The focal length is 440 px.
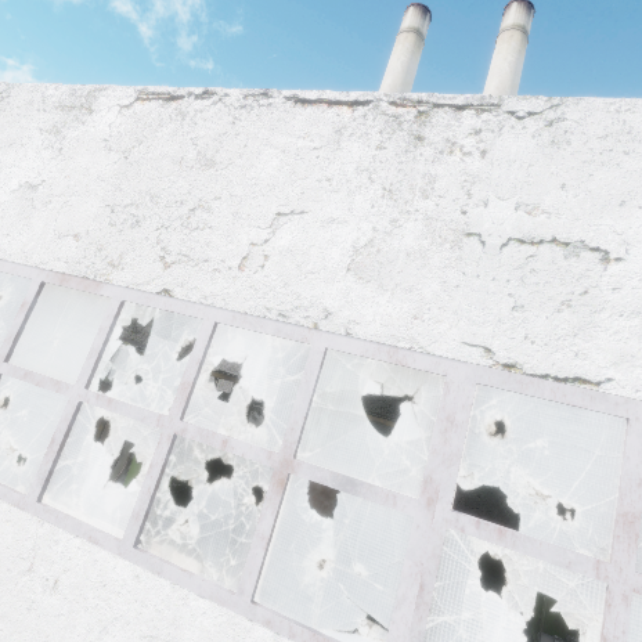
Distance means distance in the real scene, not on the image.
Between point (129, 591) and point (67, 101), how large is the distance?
6466 mm

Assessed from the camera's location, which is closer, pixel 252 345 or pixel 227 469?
pixel 227 469

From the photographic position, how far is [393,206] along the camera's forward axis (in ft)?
14.4

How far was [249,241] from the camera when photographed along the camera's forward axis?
16.0 feet

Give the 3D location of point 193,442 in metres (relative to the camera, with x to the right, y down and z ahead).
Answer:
(-4.06, 3.88, 14.85)

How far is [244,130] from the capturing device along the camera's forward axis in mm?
5387

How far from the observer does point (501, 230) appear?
3.95m

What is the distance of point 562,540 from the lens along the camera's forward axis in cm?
1035

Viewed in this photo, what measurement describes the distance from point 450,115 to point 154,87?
13.5ft

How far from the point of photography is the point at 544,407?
17495mm

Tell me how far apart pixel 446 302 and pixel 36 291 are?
16.4ft

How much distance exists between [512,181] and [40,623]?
6042 mm

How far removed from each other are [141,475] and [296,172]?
10.2 m

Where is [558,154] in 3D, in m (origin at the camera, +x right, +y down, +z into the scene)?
(2.26, -1.58, 3.97)

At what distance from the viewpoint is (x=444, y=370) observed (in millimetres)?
3823

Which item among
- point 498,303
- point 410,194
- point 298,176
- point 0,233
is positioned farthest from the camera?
point 0,233

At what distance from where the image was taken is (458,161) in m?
4.30

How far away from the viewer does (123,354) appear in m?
35.5

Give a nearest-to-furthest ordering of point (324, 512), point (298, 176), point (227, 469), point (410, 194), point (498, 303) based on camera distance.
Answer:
1. point (498, 303)
2. point (410, 194)
3. point (298, 176)
4. point (324, 512)
5. point (227, 469)

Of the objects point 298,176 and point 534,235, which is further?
point 298,176

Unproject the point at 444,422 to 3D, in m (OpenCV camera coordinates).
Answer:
(1.06, 0.86, 3.71)

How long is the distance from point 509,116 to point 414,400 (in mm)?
18561
